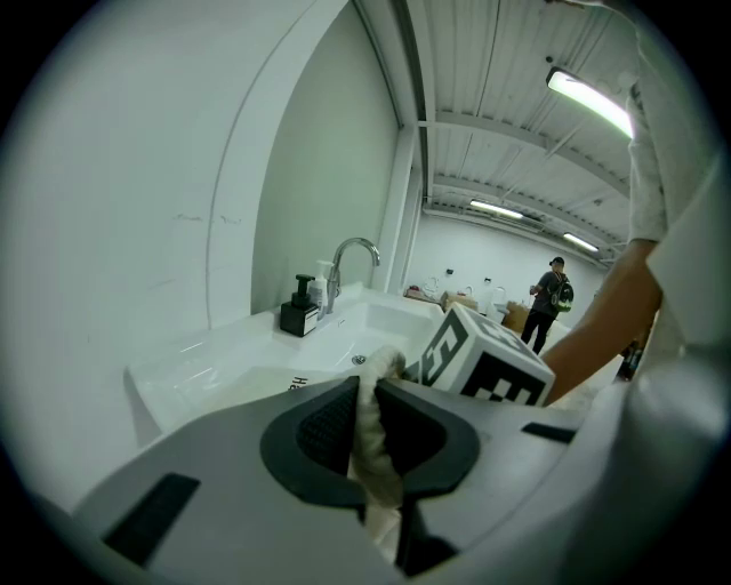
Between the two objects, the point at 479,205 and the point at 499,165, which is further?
the point at 479,205

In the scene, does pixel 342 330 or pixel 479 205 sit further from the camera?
pixel 479 205

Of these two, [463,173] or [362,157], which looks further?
[463,173]

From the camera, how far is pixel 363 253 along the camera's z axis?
143.5 centimetres

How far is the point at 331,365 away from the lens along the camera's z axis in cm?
49.9

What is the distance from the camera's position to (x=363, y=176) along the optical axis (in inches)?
41.71

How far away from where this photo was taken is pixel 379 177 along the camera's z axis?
4.471 ft

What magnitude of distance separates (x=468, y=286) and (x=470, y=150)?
339.9cm

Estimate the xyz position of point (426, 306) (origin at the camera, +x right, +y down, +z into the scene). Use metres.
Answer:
(0.346, 0.081, 0.942)

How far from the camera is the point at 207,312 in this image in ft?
0.791

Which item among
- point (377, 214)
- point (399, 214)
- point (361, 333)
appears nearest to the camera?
point (361, 333)

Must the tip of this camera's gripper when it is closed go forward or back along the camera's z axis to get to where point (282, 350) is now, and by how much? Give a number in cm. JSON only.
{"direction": "forward", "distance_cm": 23.2}

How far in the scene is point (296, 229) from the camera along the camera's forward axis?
0.603 m

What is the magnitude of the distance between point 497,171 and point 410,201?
5.772ft

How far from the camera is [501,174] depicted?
7.393 feet

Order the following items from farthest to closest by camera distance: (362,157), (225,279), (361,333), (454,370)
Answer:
1. (362,157)
2. (361,333)
3. (225,279)
4. (454,370)

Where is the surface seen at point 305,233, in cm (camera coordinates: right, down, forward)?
(-24.6, -24.2, 66.3)

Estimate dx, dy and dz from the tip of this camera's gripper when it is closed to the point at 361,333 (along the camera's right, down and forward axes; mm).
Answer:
(-27, 135, 675)

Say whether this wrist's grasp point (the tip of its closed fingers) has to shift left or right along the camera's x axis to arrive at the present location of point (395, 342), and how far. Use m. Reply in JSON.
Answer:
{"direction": "right", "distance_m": 0.128}

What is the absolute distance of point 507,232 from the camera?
12.791 feet

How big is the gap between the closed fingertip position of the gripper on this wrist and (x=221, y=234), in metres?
0.325

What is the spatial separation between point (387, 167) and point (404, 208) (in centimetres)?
125.2

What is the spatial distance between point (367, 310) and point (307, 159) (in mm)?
710

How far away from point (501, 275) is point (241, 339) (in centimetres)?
560.9

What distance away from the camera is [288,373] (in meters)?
0.302

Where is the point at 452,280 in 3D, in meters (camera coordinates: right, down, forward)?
(2.418, -0.335, 4.465)

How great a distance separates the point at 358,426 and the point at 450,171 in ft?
13.297
